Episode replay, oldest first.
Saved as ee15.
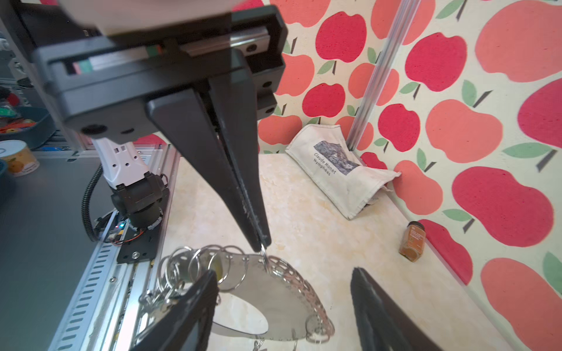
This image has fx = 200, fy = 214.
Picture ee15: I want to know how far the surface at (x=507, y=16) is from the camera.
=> ~43.6 cm
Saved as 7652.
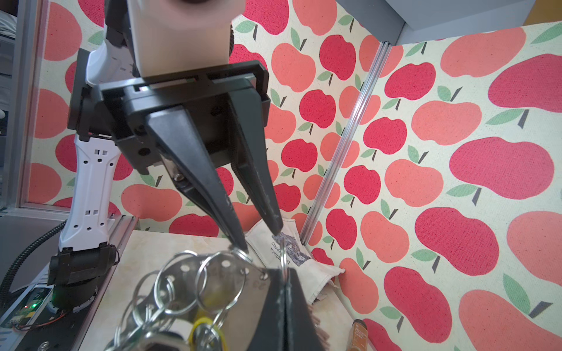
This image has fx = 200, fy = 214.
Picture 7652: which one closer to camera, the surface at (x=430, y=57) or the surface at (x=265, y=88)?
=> The surface at (x=265, y=88)
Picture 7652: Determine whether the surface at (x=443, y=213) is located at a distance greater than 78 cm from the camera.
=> No
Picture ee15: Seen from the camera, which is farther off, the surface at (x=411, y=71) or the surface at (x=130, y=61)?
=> The surface at (x=411, y=71)
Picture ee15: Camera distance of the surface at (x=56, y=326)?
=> ~33.0 cm
